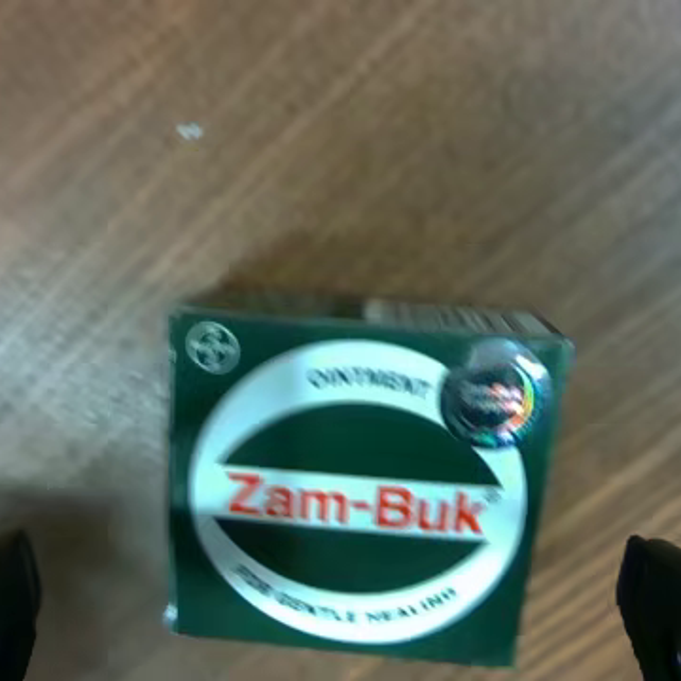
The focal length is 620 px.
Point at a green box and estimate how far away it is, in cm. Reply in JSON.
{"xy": [364, 422], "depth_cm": 10.1}
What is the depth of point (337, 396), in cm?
10.0
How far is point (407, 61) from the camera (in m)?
0.11
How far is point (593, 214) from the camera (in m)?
0.12
